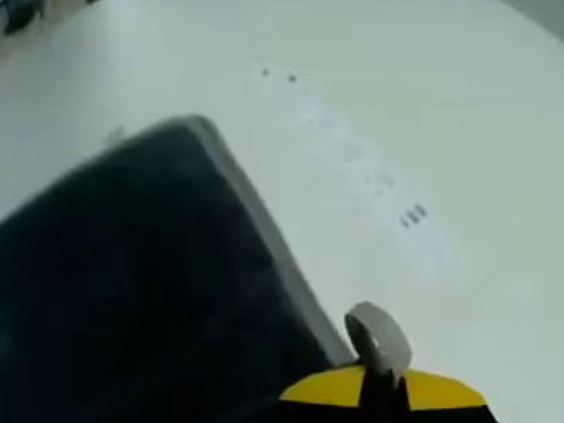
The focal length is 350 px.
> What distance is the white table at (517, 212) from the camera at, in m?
0.259
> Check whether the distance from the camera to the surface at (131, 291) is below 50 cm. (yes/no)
Yes
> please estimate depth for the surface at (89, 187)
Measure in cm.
27.3
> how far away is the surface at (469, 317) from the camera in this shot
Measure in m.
0.215
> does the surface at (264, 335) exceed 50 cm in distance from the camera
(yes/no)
No
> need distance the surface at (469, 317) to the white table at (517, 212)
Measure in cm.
11.7
